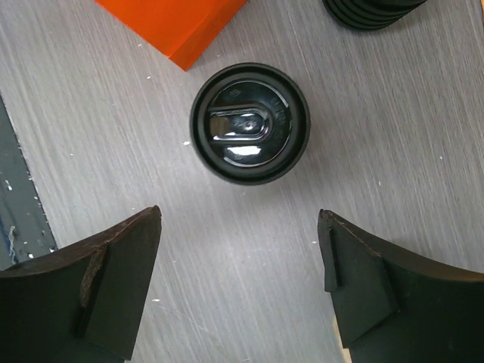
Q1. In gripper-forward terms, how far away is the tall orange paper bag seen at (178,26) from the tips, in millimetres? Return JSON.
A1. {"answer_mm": 159}

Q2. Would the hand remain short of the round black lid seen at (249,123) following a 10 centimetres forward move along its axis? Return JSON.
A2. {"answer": false}

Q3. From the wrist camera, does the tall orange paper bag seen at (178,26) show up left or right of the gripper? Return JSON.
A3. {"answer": "left"}

